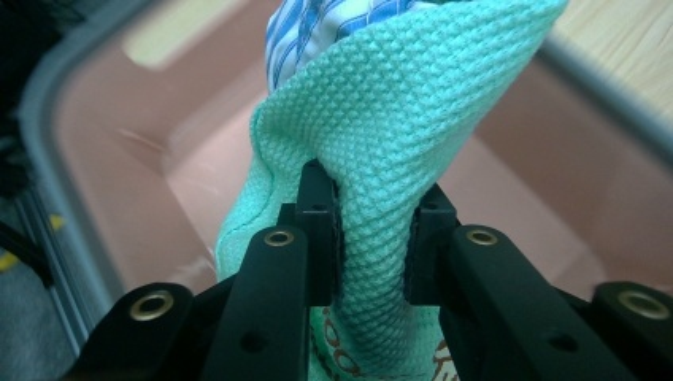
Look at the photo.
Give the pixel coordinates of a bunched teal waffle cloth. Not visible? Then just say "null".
(373, 143)
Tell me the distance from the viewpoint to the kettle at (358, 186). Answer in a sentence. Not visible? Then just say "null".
null
